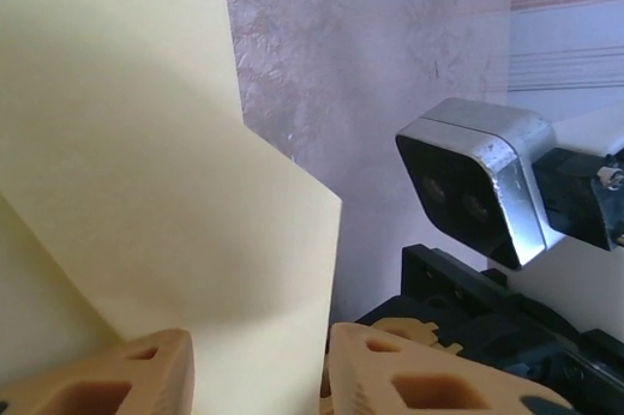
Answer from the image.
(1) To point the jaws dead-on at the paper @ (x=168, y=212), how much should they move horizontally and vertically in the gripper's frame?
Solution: 2 centimeters to the left, 2 centimeters up
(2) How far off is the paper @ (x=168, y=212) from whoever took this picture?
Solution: 10 centimeters
